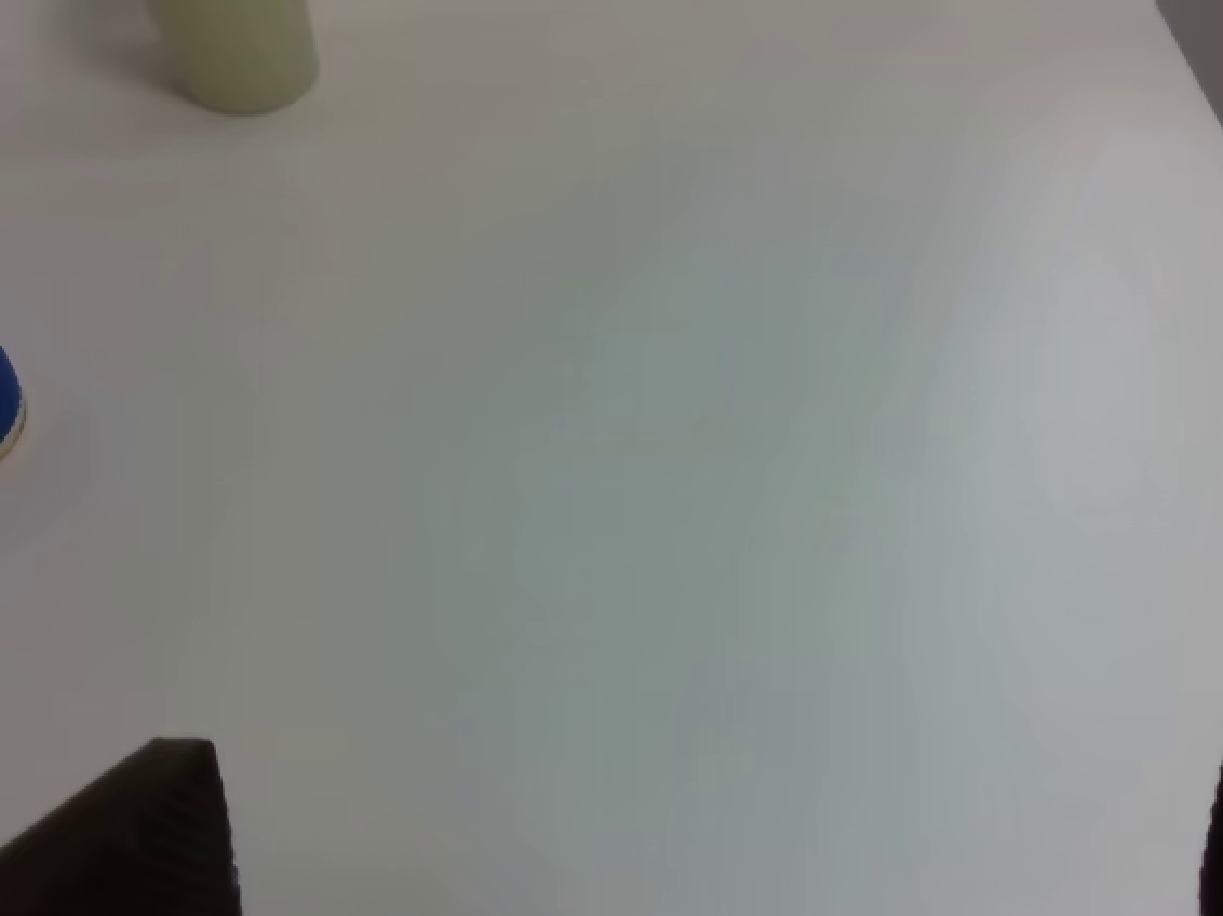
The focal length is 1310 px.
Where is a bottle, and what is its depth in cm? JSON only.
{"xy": [243, 55], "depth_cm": 49.4}
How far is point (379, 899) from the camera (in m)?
0.325
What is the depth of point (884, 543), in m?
0.399
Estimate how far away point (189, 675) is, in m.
0.363
